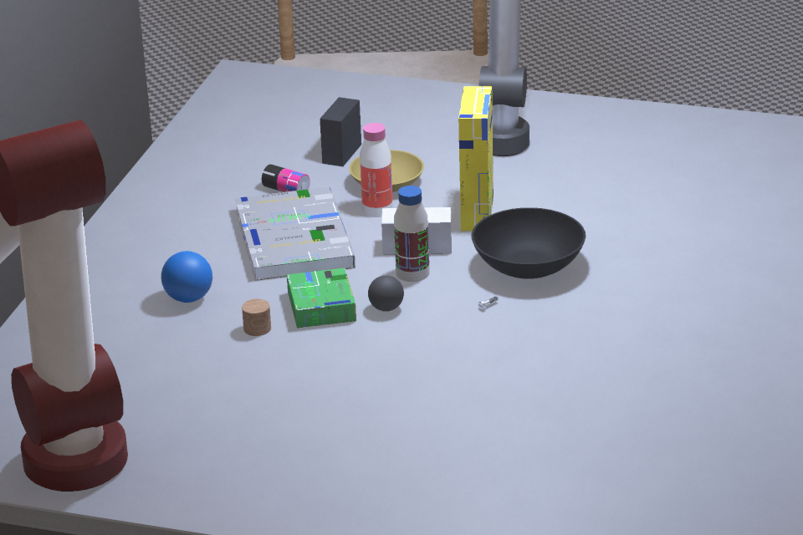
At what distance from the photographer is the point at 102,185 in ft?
7.857

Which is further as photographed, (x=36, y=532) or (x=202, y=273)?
(x=36, y=532)

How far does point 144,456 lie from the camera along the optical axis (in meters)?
2.630

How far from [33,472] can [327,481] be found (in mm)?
337

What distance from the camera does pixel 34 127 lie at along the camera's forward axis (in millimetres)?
3247

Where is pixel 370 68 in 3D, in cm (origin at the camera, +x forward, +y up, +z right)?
(440.0, 38.9, -6.0)

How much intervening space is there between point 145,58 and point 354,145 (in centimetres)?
238.2

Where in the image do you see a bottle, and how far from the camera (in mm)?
(411, 236), 2918 mm

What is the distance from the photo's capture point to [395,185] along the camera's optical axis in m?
3.131

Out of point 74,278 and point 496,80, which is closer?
point 74,278

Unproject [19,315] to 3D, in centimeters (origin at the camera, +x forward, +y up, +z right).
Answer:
(291.2, -6.2, -49.3)

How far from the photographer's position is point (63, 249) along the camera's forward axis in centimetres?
242.4

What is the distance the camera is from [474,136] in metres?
2.989

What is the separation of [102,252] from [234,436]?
0.490m

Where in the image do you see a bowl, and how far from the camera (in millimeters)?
(528, 242), 3015 millimeters

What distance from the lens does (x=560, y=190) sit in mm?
3156

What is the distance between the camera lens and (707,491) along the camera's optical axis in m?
2.537

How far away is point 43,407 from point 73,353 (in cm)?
7.2

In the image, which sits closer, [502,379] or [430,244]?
[502,379]
